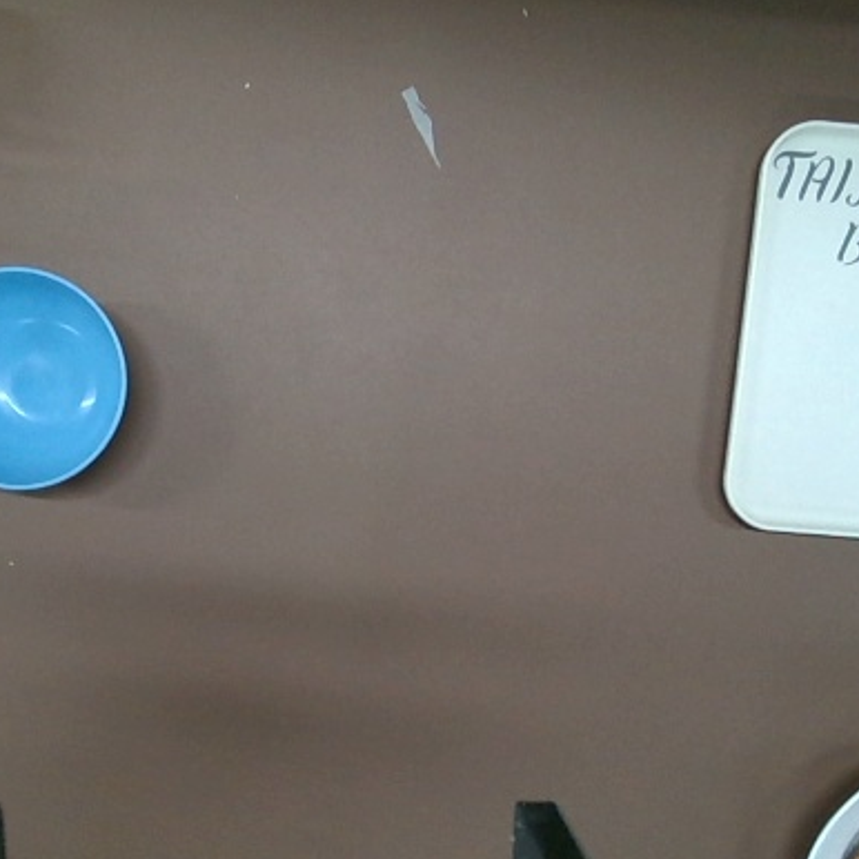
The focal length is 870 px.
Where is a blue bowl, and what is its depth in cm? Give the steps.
Pixel: (14, 352)
Edges: (17, 268), (17, 488)
Apparent span = 488 - 268 = 220 px
Actual span ≈ 13.4 cm
Distance from the camera = focal length × actual span / apparent span = 870 × 13.4 / 220 = 53.0 cm
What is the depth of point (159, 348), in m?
0.568
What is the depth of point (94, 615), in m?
0.581
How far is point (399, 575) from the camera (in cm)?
57.8
